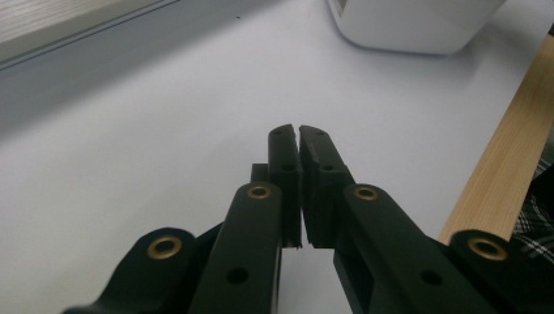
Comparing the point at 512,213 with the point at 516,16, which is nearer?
the point at 512,213

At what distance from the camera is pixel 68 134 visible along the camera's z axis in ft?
0.486

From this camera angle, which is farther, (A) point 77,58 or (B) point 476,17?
(B) point 476,17

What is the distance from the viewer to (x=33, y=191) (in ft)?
0.429

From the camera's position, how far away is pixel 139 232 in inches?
5.14

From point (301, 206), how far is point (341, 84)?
0.137 m

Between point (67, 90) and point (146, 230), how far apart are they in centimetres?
9.8

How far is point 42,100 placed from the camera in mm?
155

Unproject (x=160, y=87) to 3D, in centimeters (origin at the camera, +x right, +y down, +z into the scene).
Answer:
(-7.2, -4.3, 17.5)

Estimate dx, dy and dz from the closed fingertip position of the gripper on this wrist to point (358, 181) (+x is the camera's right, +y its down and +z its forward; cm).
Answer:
(3.8, 1.2, 5.5)

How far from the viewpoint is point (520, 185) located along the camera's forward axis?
21.0cm

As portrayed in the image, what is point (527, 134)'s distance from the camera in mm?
241

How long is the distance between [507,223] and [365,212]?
0.183 meters

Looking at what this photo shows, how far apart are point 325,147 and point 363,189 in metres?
0.027

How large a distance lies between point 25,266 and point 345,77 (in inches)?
8.23

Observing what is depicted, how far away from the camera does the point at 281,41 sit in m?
0.219

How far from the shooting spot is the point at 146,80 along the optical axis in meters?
0.175

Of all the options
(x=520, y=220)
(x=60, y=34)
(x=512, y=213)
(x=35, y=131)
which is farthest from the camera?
(x=520, y=220)

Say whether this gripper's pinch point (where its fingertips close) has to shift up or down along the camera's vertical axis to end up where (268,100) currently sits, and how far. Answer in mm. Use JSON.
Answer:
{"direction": "up", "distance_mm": 39}

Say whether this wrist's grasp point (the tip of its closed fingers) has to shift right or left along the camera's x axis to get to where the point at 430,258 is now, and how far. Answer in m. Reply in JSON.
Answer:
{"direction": "right", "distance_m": 0.019}

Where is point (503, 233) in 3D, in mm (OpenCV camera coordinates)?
(147, 50, 183)

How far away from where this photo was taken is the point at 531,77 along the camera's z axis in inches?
11.28

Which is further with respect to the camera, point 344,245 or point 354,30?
point 354,30

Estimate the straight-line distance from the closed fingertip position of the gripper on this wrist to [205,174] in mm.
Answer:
62

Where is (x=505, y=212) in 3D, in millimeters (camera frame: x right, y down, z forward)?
(156, 38, 193)

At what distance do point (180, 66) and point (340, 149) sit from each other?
4.61 inches

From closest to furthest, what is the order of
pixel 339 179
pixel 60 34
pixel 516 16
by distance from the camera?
pixel 339 179 < pixel 60 34 < pixel 516 16
